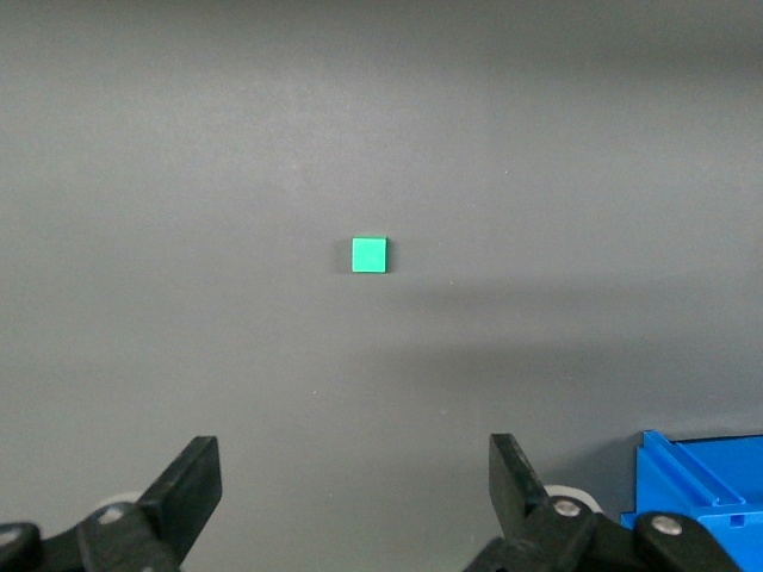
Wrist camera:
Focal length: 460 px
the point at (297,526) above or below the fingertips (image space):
Below.
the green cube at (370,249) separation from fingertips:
35.2 centimetres.
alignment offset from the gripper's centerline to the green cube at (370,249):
0.7 centimetres to the left, 7.7 centimetres up.
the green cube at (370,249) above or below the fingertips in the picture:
Above.
